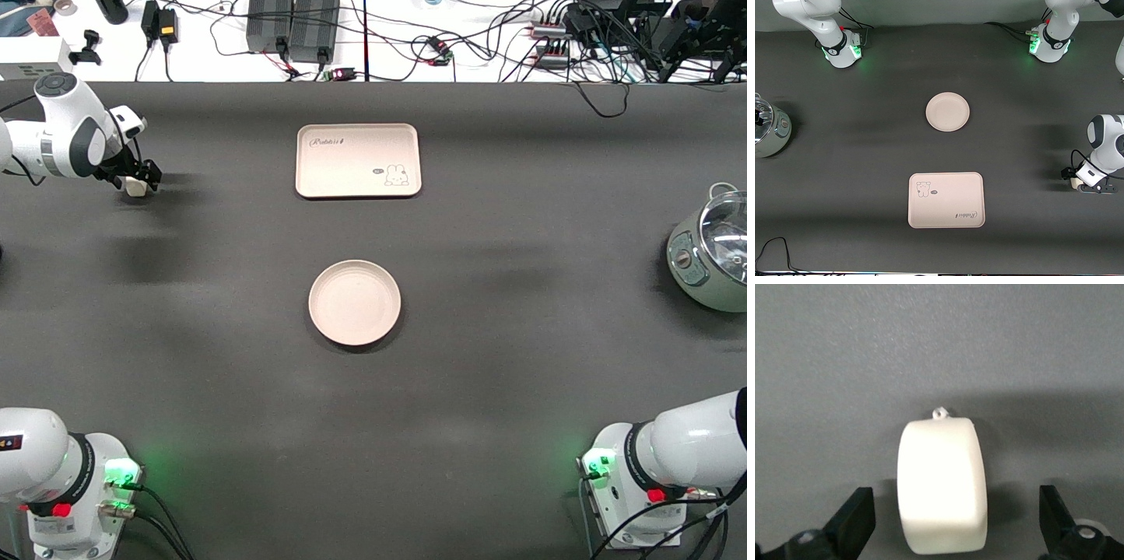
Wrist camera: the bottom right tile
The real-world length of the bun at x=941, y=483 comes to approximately 65 millimeters.
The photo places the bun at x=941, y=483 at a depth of 125 millimeters.
